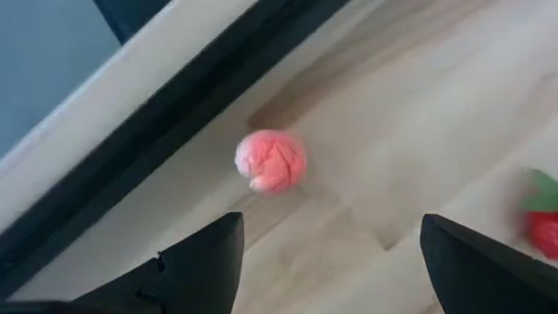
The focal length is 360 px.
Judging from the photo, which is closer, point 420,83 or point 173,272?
point 173,272

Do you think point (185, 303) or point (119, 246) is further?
point (119, 246)

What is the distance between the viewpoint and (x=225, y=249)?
0.285 feet

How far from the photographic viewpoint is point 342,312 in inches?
6.96

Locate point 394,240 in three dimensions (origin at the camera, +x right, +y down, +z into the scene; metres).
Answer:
(0.056, 0.041, 0.171)

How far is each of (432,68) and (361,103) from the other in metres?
0.036

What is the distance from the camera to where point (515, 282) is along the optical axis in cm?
6.3

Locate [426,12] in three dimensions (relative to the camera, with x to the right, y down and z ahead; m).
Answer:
(0.067, -0.066, 0.160)

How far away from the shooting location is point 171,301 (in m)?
0.061

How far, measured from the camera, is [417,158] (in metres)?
0.164

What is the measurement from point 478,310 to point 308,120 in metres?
0.108

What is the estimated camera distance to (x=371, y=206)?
16.9 centimetres

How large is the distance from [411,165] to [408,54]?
0.167 feet

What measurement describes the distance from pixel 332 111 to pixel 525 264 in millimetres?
108

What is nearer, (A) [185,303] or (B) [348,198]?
(A) [185,303]

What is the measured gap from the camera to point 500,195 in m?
0.165

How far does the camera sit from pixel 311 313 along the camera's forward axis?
178mm

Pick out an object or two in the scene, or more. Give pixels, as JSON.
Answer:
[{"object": "pink ball", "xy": [271, 160]}]
